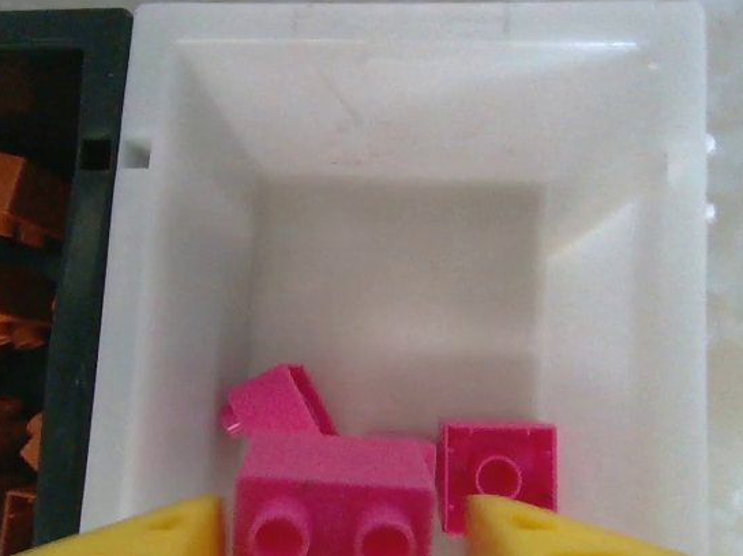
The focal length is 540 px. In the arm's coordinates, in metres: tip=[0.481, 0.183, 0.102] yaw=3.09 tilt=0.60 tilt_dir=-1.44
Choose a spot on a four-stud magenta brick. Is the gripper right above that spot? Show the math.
Four-stud magenta brick: pixel (331, 533)
Going straight down, the gripper lands at: (346, 523)
Offset right in the image ≈ -0.001 m
Offset up in the image ≈ 0.002 m
Image right, in the arm's axes = (cos(yaw), sin(yaw)) = (cos(3.09), sin(3.09)) = (-0.999, 0.052)
Image up, in the arm's axes = (-sin(yaw), cos(yaw)) = (-0.052, -0.999)
Move = offset right · image right + offset up · image up = -0.001 · (-0.999, 0.052) + 0.002 · (-0.052, -0.999) = (0.001, -0.002) m
New position = tip + move = (0.481, 0.183) + (0.001, -0.002) = (0.482, 0.181) m
Length of the move = √(0.001² + (-0.002)²) = 0.002 m
Lined up (within 0.02 m)? 0.002 < 0.02, so yes
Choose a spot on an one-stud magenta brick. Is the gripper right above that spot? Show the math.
One-stud magenta brick: pixel (498, 472)
Going straight down, the gripper lands at: (346, 523)
Offset right in the image ≈ 0.036 m
Offset up in the image ≈ 0.000 m
Image right, in the arm's axes = (cos(yaw), sin(yaw)) = (cos(3.09), sin(3.09)) = (-0.999, 0.052)
Image up, in the arm's axes = (-sin(yaw), cos(yaw)) = (-0.052, -0.999)
Move = offset right · image right + offset up · image up = 0.036 · (-0.999, 0.052) + 0.000 · (-0.052, -0.999) = (-0.036, 0.002) m
New position = tip + move = (0.481, 0.183) + (-0.036, 0.002) = (0.445, 0.185) m
Length of the move = √((-0.036)² + 0.002²) = 0.036 m
Lined up (within 0.02 m)? 0.036 ≥ 0.02, so no
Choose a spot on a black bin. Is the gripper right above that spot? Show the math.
Black bin: pixel (97, 260)
Going straight down, the gripper lands at: (346, 523)
Offset right in the image ≈ -0.054 m
Offset up in the image ≈ 0.050 m
Image right, in the arm's axes = (cos(yaw), sin(yaw)) = (cos(3.09), sin(3.09)) = (-0.999, 0.052)
Image up, in the arm's axes = (-sin(yaw), cos(yaw)) = (-0.052, -0.999)
Move = offset right · image right + offset up · image up = -0.054 · (-0.999, 0.052) + 0.050 · (-0.052, -0.999) = (0.051, -0.053) m
New position = tip + move = (0.481, 0.183) + (0.051, -0.053) = (0.532, 0.130) m
Length of the move = √(0.051² + (-0.053)²) = 0.074 m
Lined up (within 0.02 m)? 0.074 ≥ 0.02, so no
